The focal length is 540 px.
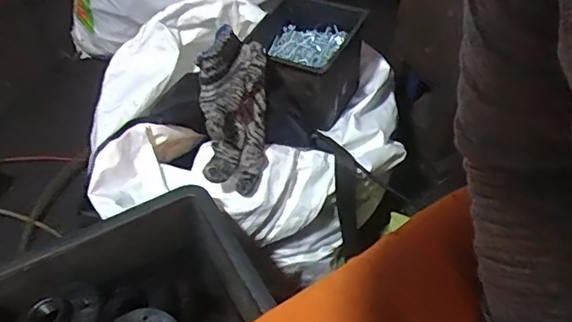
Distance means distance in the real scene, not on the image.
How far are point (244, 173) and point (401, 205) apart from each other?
1.173 feet

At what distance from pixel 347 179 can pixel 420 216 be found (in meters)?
0.237

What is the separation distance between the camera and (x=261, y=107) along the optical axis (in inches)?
25.43

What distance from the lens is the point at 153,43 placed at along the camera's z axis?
2.444 feet

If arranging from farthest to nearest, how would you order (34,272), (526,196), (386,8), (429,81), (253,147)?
(386,8) > (429,81) > (253,147) > (34,272) > (526,196)

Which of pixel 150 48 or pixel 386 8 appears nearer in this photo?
pixel 150 48

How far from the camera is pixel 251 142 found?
63.9 centimetres

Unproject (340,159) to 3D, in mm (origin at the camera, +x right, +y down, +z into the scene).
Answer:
(68, -1, 683)

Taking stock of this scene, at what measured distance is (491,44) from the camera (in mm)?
293

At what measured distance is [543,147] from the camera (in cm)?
32.0

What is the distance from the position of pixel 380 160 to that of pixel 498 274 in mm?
380

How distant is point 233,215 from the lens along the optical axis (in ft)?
2.023

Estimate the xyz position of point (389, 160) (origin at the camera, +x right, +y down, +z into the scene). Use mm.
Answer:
(139, -1, 730)

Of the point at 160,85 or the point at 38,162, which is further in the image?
the point at 38,162

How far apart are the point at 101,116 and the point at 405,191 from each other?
49.3 centimetres

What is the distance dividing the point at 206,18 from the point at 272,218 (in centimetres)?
29.8

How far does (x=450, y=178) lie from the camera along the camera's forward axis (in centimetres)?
89.0

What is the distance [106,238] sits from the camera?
572 mm

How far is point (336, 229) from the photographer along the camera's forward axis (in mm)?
734

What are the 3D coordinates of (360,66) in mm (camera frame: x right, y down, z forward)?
(108, -138, 787)

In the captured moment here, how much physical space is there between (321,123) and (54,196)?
0.447 m

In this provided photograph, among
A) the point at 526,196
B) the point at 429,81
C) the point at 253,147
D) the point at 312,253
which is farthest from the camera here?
the point at 429,81

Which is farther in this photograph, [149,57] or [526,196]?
[149,57]
